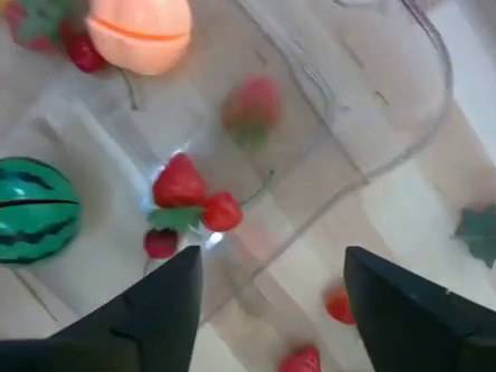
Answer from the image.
(1) If you're looking at the blurred strawberry near [254, 106] in the image and want to look at the green watermelon near [15, 209] next, which way do you shift your gaze, right or left?
Solution: left
(2) Moving the green watermelon near [15, 209] only sideways to close the gap with the blurred strawberry near [254, 106], does it go right or left?
Solution: right
(3) Suppose the image is a map with north at the bottom. Is the blurred strawberry near [254, 106] north of the green watermelon near [15, 209]?
Solution: no
